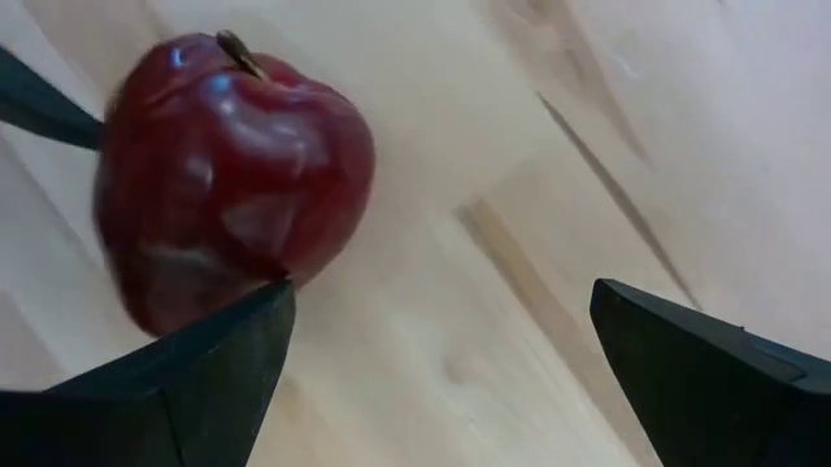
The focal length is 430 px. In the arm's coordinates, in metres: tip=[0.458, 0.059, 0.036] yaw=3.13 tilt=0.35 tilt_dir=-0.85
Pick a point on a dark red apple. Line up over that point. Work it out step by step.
Dark red apple: at (238, 166)
Spot straight below the gripper: (468, 275)
Gap right in the image ≈ -0.044 m
Gap up in the image ≈ 0.034 m
Image right, in the arm's axes = (cos(yaw), sin(yaw)) = (cos(3.13), sin(3.13)) = (-1.000, 0.012)
Image up, in the arm's axes = (-sin(yaw), cos(yaw)) = (-0.012, -1.000)
Move = gap right · image right + gap up · image up = -0.044 · (-1.000, 0.012) + 0.034 · (-0.012, -1.000) = (0.044, -0.035) m
New position = tip + move = (0.458, 0.059) + (0.044, -0.035) = (0.502, 0.024) m
Length of the move = √(0.044² + (-0.035)²) = 0.056 m
Lined up before moving (within 0.02 m)? 0.056 ≥ 0.02, so no
